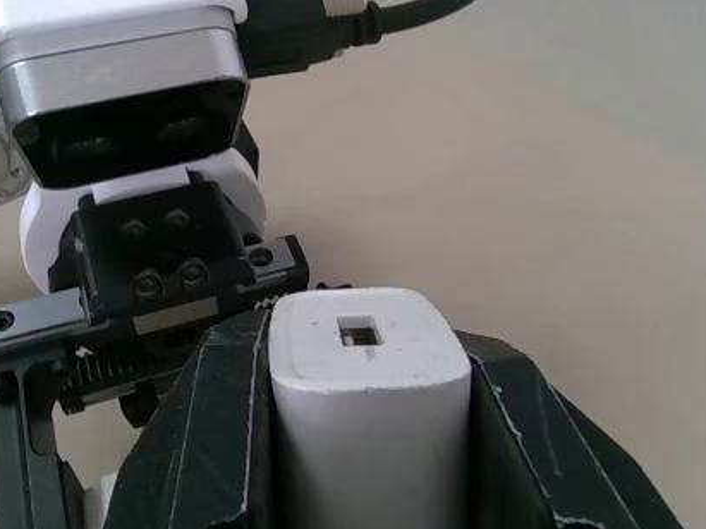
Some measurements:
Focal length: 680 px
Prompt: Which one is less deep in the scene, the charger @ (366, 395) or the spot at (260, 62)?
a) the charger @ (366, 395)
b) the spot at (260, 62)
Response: a

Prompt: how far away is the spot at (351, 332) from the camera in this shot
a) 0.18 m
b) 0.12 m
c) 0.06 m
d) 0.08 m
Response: d

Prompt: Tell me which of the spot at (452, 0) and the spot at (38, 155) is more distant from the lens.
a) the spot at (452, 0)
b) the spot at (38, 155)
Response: a

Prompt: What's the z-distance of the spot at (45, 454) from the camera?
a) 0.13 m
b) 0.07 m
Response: a

